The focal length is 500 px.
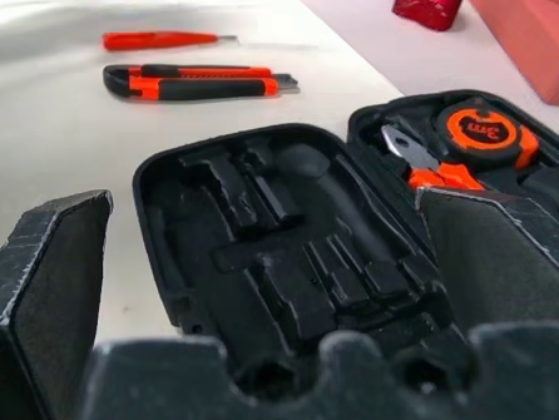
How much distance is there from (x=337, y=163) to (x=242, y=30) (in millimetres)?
236

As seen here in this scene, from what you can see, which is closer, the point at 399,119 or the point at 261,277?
the point at 261,277

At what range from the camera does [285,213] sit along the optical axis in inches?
11.34

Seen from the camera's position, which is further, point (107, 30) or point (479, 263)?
point (107, 30)

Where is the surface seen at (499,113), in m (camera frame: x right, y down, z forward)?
(0.154, -0.068, 0.361)

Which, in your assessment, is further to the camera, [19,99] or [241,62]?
[241,62]

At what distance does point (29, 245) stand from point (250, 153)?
0.843ft

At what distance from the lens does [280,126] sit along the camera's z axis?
1.083 feet

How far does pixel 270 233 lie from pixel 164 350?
236mm

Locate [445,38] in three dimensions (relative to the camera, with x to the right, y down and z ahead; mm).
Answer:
(175, -182, 533)

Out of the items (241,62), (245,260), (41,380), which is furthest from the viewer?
(241,62)

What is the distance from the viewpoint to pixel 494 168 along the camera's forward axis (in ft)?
1.09

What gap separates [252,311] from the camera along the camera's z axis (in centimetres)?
24.7

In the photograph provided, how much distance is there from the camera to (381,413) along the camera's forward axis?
44mm

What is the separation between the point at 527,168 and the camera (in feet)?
1.12

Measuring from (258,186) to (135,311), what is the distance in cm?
10.6

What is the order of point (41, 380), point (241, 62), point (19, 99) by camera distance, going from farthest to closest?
point (241, 62), point (19, 99), point (41, 380)

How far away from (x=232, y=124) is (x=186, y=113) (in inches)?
1.49

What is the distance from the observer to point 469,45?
1.725 feet

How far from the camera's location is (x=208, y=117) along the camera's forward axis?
375 mm

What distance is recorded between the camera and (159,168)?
29.2 centimetres

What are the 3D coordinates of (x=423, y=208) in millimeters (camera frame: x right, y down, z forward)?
(29, 0, 103)

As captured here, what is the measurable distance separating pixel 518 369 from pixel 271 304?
20.3cm
